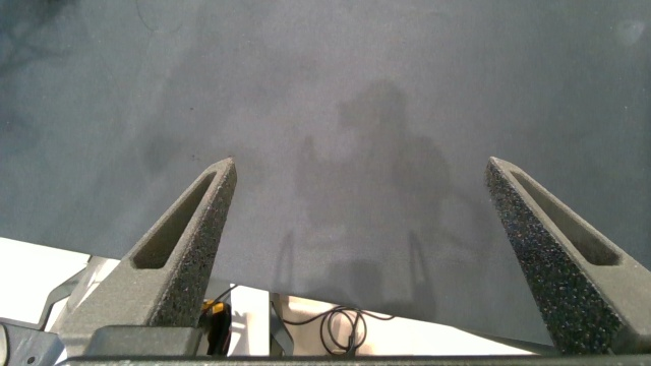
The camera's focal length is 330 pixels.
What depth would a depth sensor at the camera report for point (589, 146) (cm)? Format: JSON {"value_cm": 28.7}
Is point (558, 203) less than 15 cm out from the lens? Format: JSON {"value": true}
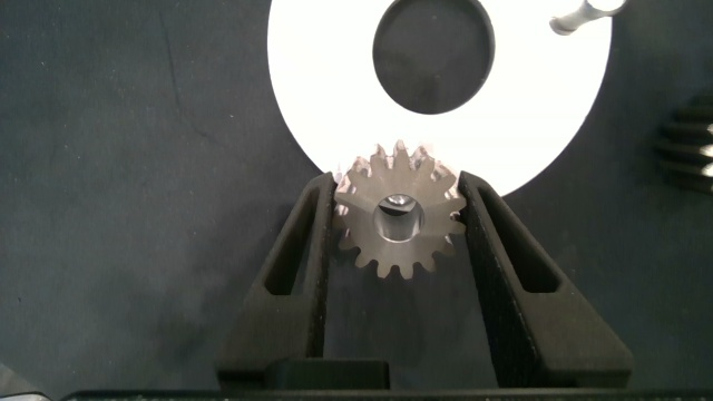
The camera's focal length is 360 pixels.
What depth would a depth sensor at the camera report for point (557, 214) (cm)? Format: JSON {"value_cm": 16.5}
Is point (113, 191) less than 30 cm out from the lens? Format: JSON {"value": true}
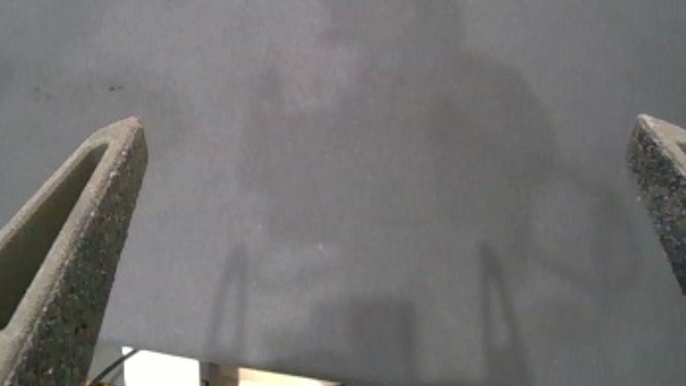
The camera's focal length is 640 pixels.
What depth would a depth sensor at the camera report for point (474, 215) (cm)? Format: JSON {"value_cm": 27.0}
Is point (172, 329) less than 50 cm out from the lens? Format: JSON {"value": true}
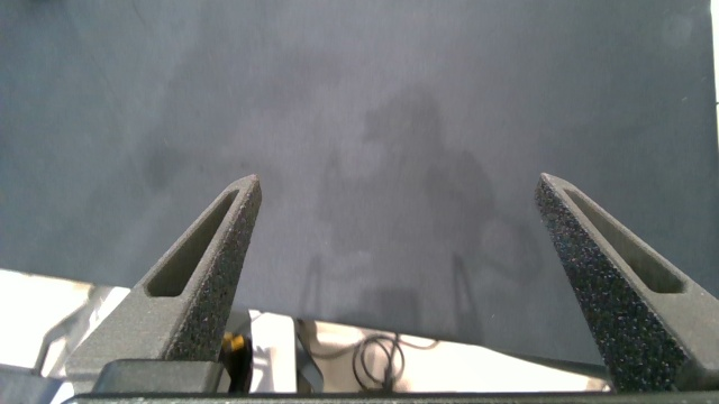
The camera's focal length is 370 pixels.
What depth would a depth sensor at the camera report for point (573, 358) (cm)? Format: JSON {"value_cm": 25.4}
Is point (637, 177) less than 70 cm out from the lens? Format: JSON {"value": true}
